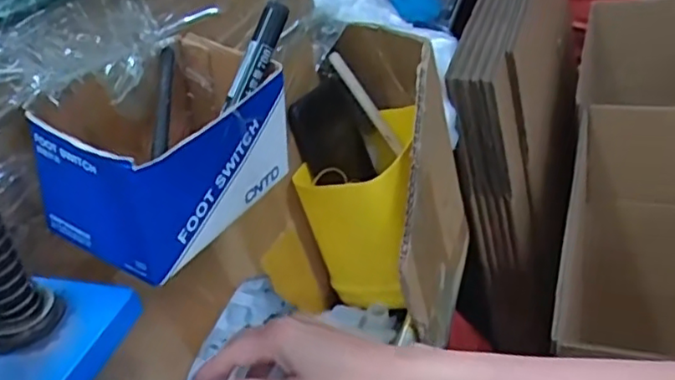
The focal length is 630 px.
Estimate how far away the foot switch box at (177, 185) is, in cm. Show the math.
Edge pixels: (34, 159), (288, 159)
Real span ≈ 14.2 cm
Apparent span = 288 - 34 = 254 px
Distance from the camera = focal length · real span / apparent span = 630 · 14.2 / 254 = 35.2 cm
